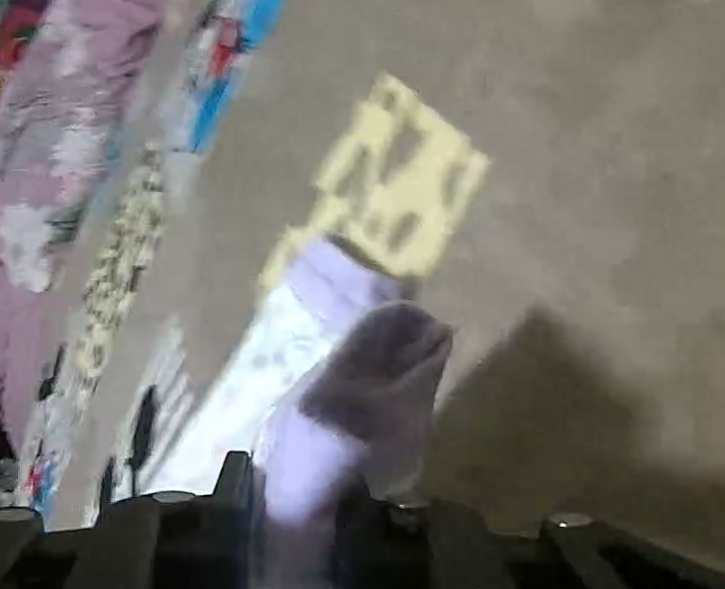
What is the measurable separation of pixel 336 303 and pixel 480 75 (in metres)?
0.102

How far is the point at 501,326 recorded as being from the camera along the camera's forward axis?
8.49 inches

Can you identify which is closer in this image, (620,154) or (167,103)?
(620,154)

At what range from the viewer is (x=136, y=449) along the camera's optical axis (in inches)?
19.07

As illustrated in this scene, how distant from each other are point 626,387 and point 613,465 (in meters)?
0.019

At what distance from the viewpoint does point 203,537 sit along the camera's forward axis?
0.094m

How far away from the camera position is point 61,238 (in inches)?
50.64

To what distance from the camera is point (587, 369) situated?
0.180 m

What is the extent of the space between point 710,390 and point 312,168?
26.7cm

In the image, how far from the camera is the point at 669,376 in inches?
6.20

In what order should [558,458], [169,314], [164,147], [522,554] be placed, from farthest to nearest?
[164,147] > [169,314] > [558,458] > [522,554]

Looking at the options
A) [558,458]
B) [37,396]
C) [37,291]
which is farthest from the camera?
[37,291]

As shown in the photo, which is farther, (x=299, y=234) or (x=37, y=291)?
(x=37, y=291)

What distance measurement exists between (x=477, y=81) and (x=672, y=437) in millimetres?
161

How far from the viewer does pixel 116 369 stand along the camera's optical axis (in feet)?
2.091

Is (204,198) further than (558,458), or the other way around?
(204,198)

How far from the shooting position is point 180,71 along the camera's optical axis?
84.2 cm

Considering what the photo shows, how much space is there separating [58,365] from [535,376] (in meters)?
0.918

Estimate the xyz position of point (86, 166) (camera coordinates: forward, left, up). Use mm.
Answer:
(1243, 492, 231)

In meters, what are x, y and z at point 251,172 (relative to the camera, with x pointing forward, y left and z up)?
(0.467, 0.071, 0.079)

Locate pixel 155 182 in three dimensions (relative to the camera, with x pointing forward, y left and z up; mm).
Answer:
(743, 216, 118)

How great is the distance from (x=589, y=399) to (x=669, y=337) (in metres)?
0.027

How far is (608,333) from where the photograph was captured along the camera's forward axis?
17.9 cm
